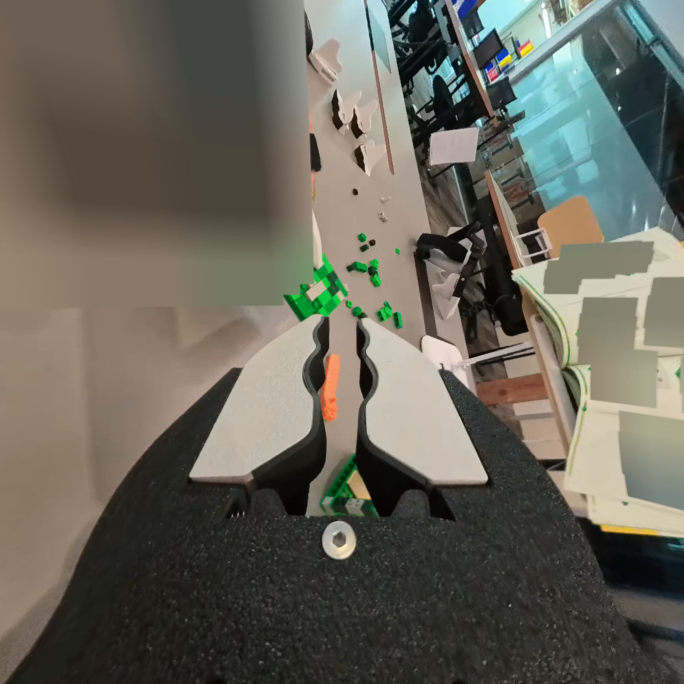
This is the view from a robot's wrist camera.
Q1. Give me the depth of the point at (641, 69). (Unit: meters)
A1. ~3.349 m

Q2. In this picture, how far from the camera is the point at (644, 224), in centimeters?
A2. ~308.1 cm

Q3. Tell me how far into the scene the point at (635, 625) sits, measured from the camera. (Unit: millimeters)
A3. ~2346 mm

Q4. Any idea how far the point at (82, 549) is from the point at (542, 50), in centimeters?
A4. ~651.4 cm

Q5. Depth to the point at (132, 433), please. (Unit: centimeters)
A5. ~17.4 cm

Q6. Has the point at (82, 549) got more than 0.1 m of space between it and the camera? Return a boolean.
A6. True

